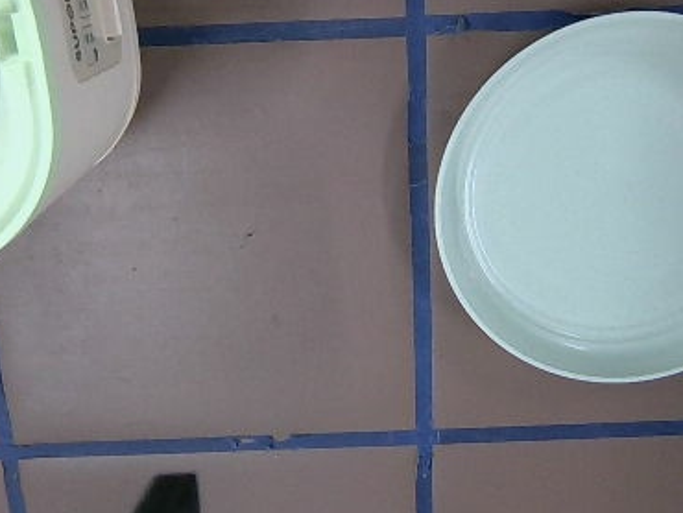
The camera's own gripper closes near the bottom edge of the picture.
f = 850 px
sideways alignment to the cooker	Left: 13.8 centimetres
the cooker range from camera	29.0 centimetres
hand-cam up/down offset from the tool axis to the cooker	Up: 5.3 centimetres
